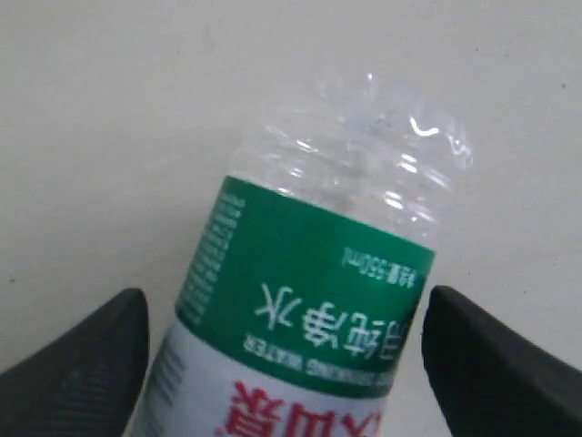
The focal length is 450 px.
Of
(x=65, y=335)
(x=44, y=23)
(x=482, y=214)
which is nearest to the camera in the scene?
(x=65, y=335)

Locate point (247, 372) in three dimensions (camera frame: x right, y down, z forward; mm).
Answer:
(-9, 36, 94)

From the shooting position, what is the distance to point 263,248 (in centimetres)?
9.6

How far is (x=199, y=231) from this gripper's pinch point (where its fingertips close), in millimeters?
58

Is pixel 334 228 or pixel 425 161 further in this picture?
pixel 425 161

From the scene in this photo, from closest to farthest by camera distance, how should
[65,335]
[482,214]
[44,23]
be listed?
[65,335] < [482,214] < [44,23]

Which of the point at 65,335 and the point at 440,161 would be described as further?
the point at 440,161

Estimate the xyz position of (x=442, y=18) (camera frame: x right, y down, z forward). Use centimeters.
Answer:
(5.3, -6.3, 15.8)

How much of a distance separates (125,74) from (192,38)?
30mm

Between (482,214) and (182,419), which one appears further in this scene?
(482,214)

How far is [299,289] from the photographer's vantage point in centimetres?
9.4

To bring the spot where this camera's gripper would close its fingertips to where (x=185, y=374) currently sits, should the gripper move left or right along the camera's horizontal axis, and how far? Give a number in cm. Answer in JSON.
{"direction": "left", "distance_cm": 2.2}

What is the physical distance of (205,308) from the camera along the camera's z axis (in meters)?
0.10

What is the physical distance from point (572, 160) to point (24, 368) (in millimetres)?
160

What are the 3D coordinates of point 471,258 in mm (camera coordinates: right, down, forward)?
(60, 19, 149)

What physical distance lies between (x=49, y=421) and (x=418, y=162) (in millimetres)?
126

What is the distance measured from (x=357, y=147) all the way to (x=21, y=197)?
0.13 metres

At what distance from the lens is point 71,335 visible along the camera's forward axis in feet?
0.30

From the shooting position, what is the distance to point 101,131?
0.17 meters

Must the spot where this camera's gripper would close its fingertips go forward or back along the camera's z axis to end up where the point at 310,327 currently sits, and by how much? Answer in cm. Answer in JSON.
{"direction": "back", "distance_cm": 2.7}

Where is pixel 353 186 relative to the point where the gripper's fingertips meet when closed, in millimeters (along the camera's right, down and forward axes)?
(23, -37, 37)

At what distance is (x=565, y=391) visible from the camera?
71mm

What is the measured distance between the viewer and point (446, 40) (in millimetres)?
157

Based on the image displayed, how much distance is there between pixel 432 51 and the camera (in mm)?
158

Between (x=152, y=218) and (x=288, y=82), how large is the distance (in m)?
0.07

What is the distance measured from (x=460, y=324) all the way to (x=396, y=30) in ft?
0.35

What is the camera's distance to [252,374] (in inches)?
3.68
